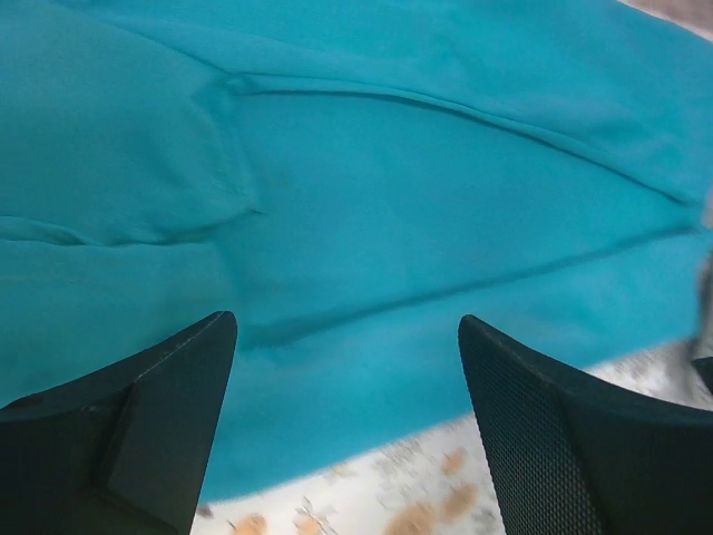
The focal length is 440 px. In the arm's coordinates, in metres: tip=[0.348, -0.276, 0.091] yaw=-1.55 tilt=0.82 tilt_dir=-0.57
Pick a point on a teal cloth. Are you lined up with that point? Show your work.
Teal cloth: pixel (352, 175)
Going straight down, the gripper lands at: (277, 285)
Offset right in the image ≈ 0.037 m
Offset up in the image ≈ 0.049 m
Image right, in the arm's axes = (cos(yaw), sin(yaw)) = (cos(-1.55), sin(-1.55)) = (0.021, -1.000)
Image up, in the arm's axes = (-sin(yaw), cos(yaw)) = (1.000, 0.021)
Move = offset right × image right + offset up × image up = 0.037 × (0.021, -1.000) + 0.049 × (1.000, 0.021) = (0.050, -0.036) m
New position = tip + move = (0.348, -0.276) + (0.050, -0.036) = (0.398, -0.312) m
Length of the move = √(0.050² + (-0.036)²) = 0.062 m
Lined up (within 0.02 m)? 0.062 ≥ 0.02, so no
